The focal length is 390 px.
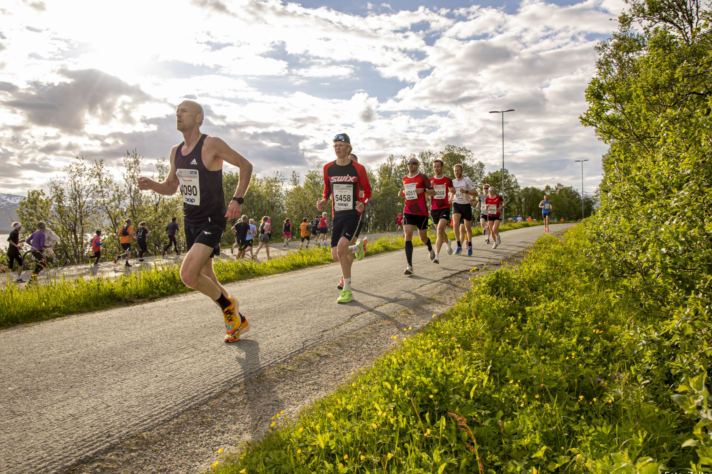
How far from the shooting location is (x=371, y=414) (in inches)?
89.2

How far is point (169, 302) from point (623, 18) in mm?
23920

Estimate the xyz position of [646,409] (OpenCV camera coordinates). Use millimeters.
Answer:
(1692, 1005, 2295)

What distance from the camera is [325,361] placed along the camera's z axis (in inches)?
134

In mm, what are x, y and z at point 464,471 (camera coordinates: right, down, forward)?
(514, 1118, 1865)

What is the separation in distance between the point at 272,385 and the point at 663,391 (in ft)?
8.38

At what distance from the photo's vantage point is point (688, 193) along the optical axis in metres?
2.23

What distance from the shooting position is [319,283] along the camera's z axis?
288 inches

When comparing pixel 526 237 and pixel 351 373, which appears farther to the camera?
pixel 526 237

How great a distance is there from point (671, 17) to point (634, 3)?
1778 mm

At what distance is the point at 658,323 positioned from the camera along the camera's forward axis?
2.77 m

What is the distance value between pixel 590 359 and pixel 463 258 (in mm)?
7134

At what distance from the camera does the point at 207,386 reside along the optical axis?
2908mm

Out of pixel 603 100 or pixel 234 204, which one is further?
pixel 603 100

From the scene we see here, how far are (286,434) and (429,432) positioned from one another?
0.78 metres

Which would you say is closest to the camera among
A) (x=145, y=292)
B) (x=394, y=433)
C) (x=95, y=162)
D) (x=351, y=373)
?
(x=394, y=433)

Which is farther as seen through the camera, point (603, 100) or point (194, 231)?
point (603, 100)

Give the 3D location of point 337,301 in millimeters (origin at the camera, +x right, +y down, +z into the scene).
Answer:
(-274, 927, 5615)

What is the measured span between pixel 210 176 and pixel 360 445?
299cm

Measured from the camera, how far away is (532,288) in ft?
17.8

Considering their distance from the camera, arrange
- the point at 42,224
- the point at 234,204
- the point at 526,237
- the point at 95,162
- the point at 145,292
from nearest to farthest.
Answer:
the point at 234,204 → the point at 145,292 → the point at 42,224 → the point at 526,237 → the point at 95,162

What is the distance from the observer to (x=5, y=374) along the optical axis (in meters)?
3.10

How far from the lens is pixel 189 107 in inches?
157
